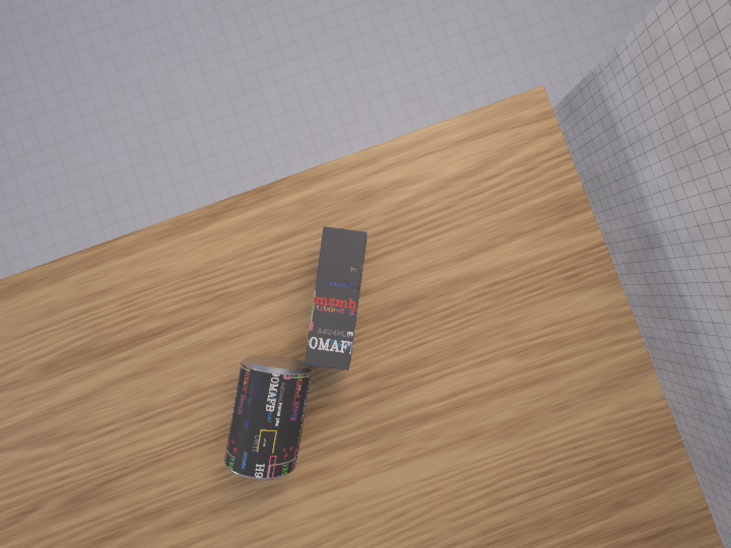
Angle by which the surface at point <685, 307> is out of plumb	0°
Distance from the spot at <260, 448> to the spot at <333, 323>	0.138 m
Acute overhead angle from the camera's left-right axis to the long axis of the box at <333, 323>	83°
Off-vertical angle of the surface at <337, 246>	90°
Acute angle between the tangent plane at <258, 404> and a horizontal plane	8°
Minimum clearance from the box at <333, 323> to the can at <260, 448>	0.008 m
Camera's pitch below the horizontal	87°
